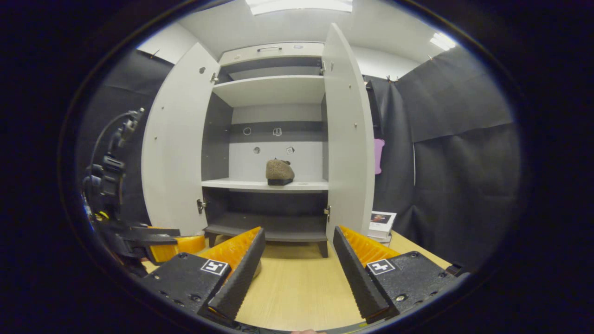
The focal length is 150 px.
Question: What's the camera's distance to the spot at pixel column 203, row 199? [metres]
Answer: 0.469

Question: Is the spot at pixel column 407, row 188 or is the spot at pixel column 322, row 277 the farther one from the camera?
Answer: spot at pixel column 407, row 188

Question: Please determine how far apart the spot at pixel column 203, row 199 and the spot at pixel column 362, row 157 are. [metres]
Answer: 0.541

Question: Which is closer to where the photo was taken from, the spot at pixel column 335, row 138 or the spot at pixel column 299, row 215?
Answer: spot at pixel column 335, row 138

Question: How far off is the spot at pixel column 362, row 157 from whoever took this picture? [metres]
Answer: 0.223

